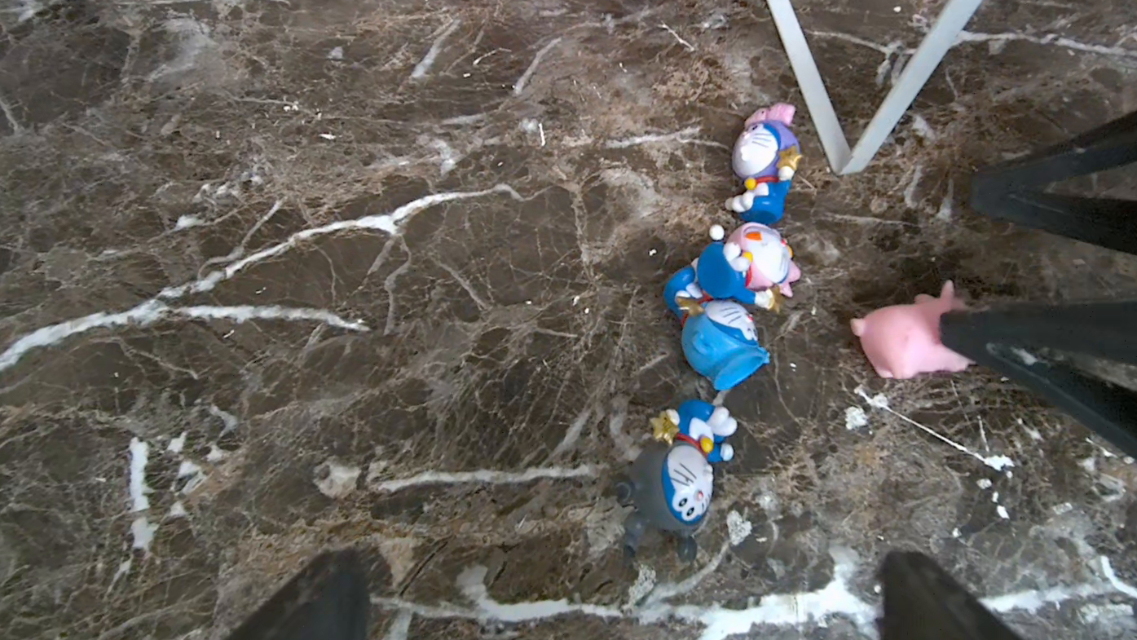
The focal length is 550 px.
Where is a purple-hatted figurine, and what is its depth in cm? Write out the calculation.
Position in the image: (764, 161)
Endpoints: (733, 151), (795, 170)
Size in pixels = √((795 − 733)² + (170 − 151)²) = 65 px
True size ≈ 2.8 cm
Depth = focal length × true size / size in pixels = 550 × 2.8 / 65 = 23.7 cm
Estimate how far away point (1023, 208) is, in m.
0.22
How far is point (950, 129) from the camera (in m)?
0.28
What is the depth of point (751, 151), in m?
0.24
